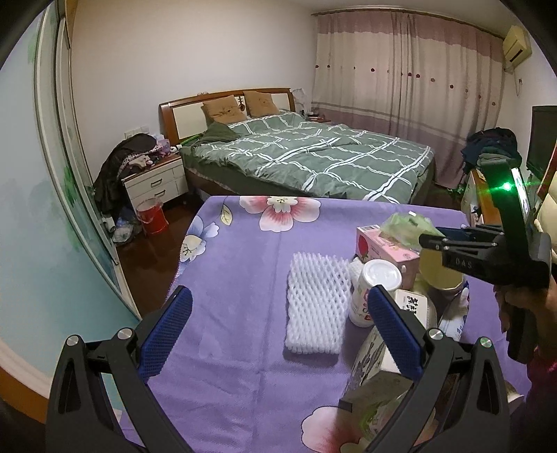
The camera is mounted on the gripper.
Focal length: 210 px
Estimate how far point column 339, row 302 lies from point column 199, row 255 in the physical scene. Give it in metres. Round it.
0.24
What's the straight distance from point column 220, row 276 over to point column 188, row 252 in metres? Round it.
0.11
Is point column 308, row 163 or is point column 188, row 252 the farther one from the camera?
point column 308, row 163
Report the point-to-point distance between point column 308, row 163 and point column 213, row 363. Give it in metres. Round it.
1.11
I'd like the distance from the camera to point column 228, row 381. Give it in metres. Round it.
0.19
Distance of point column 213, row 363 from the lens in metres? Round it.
0.21
